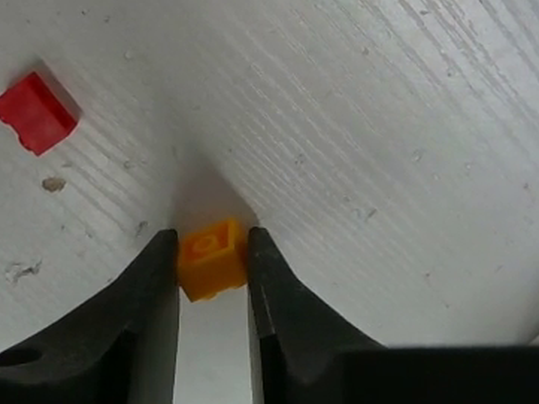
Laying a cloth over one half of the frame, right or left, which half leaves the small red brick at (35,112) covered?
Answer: Left.
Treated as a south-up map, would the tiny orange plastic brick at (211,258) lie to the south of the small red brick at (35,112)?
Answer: No.
